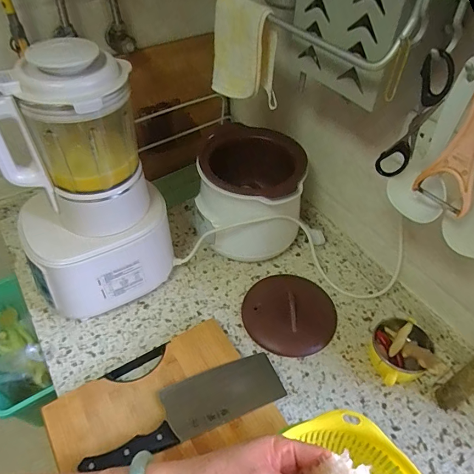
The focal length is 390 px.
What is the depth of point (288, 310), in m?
0.698
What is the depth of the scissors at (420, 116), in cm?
43.3
